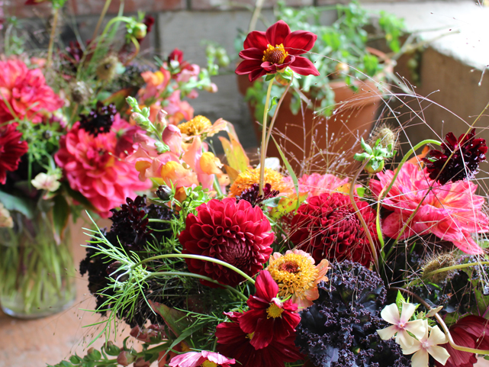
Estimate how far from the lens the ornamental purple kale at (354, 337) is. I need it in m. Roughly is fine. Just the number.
0.69
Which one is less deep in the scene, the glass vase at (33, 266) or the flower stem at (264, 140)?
flower stem
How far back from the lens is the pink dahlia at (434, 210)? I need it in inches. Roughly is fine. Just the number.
28
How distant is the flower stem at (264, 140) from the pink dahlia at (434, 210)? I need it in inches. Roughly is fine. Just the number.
7
